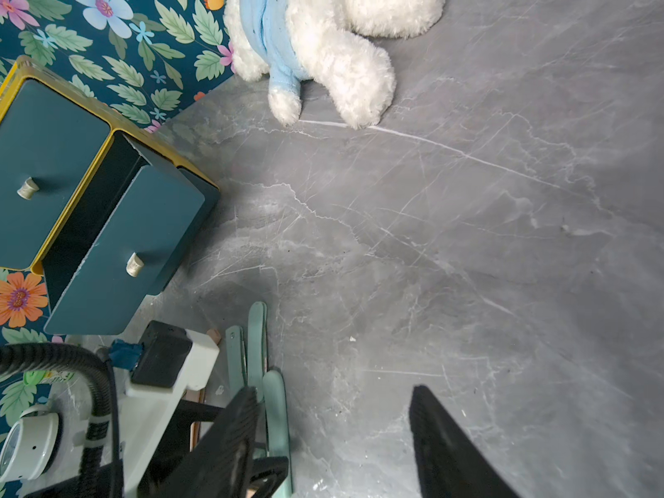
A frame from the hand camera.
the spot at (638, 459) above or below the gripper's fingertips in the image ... below
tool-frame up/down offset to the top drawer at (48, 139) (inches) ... up by 2
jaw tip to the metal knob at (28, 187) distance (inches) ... 14
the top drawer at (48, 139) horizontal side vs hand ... left
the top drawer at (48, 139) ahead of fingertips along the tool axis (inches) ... 9
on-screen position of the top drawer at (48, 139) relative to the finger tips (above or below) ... above
